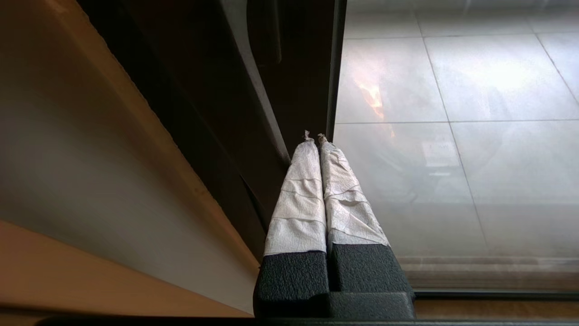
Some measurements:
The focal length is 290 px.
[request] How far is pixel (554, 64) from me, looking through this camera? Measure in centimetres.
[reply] 148 cm.
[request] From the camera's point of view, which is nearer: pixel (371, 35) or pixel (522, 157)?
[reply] Pixel (522, 157).
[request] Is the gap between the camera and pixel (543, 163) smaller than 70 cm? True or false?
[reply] False.
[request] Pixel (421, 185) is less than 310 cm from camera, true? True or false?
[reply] True.
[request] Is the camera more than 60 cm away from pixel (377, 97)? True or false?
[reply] True.
